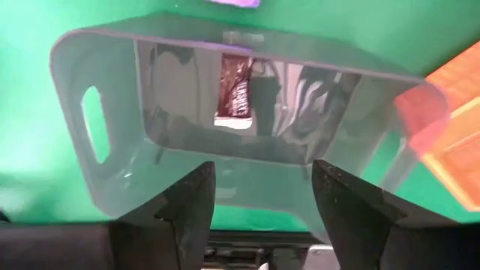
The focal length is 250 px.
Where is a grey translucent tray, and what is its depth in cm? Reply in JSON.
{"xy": [187, 139], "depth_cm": 23.6}
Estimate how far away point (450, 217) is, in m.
0.291
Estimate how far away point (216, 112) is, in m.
0.202
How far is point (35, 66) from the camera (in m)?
0.200
